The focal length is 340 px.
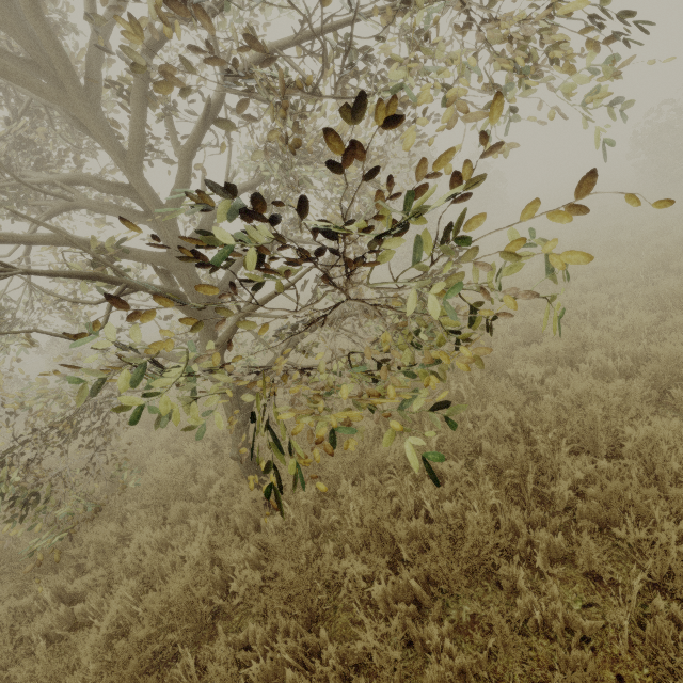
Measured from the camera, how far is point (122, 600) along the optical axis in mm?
3961

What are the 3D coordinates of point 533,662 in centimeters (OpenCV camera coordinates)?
(147, 247, 263)

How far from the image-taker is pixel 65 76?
3.36 m

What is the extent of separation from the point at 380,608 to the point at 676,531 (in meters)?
2.65

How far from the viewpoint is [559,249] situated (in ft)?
42.6

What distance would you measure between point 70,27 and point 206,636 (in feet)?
27.0

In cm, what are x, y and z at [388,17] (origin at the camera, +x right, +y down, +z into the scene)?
(34, -230, 243)

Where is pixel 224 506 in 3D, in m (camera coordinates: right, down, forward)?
(-1.80, 2.53, 5.25)

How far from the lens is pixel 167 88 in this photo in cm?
243

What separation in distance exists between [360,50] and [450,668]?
515 centimetres

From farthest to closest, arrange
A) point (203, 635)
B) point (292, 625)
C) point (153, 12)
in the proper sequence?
1. point (203, 635)
2. point (292, 625)
3. point (153, 12)

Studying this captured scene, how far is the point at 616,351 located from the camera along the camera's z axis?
5887mm

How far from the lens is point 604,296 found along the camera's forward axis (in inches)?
307

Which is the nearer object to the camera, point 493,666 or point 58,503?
point 493,666

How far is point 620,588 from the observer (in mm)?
2775

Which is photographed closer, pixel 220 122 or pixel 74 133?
pixel 220 122

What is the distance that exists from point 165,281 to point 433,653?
4.18 m

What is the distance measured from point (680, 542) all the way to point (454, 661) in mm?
2165

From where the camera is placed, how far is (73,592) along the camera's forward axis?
460 cm

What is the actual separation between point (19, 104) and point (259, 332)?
19.7ft

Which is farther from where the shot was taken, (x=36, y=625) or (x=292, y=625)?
(x=36, y=625)

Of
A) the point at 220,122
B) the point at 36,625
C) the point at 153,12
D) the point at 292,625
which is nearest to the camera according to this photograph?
the point at 153,12

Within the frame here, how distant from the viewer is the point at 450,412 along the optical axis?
6.27ft
